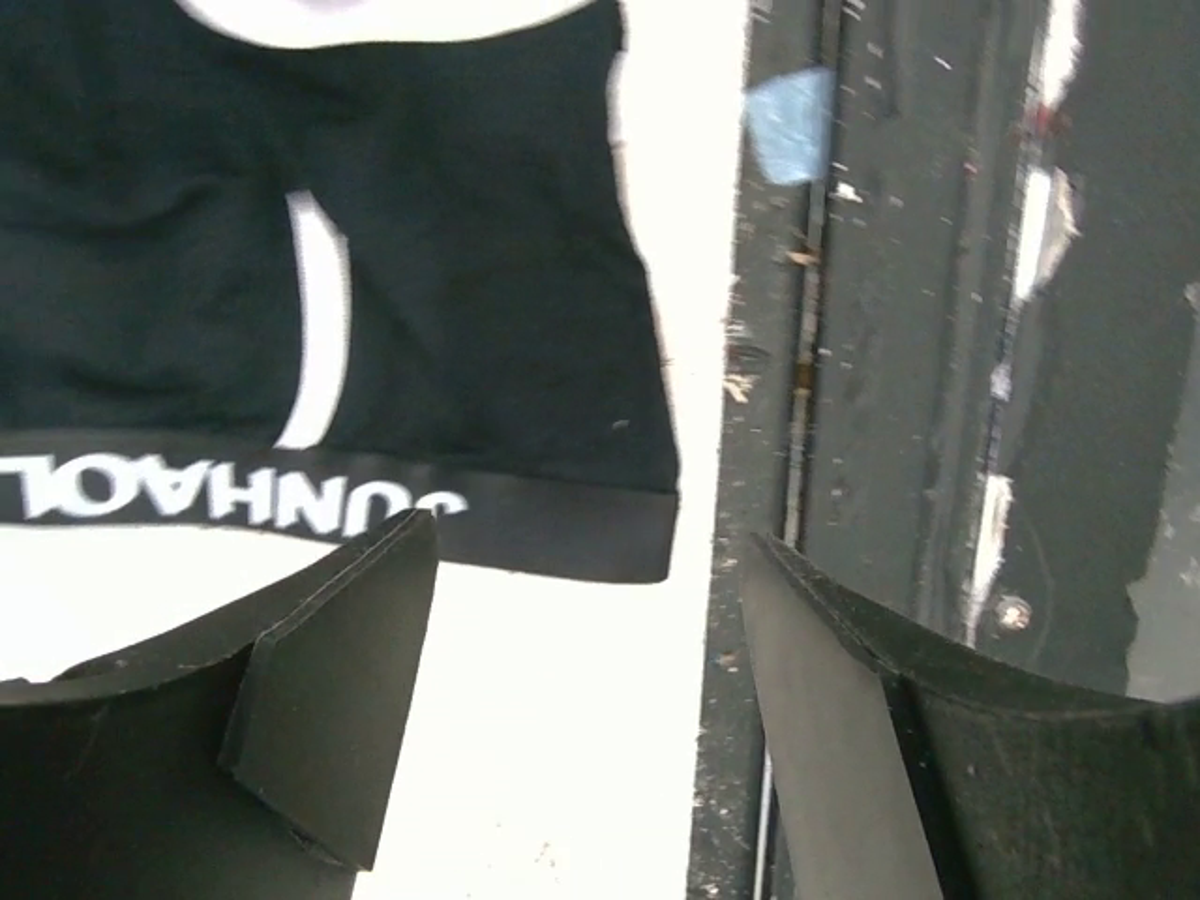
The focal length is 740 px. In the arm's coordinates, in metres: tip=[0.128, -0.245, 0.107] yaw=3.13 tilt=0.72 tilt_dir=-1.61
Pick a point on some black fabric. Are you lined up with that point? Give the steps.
Black fabric: at (160, 135)
Spot straight below the gripper: (579, 474)
Gap right in the image ≈ -0.117 m
Gap up in the image ≈ 0.101 m
Image right, in the arm's axes = (cos(yaw), sin(yaw)) = (cos(3.13), sin(3.13)) = (-1.000, 0.012)
Image up, in the arm's axes = (-sin(yaw), cos(yaw)) = (-0.012, -1.000)
Move = gap right × image right + gap up × image up = -0.117 × (-1.000, 0.012) + 0.101 × (-0.012, -1.000) = (0.116, -0.102) m
New position = tip + move = (0.128, -0.245) + (0.116, -0.102) = (0.244, -0.347) m
Length of the move = √(0.116² + (-0.102)²) = 0.154 m
Lined up (within 0.02 m)? 0.154 ≥ 0.02, so no
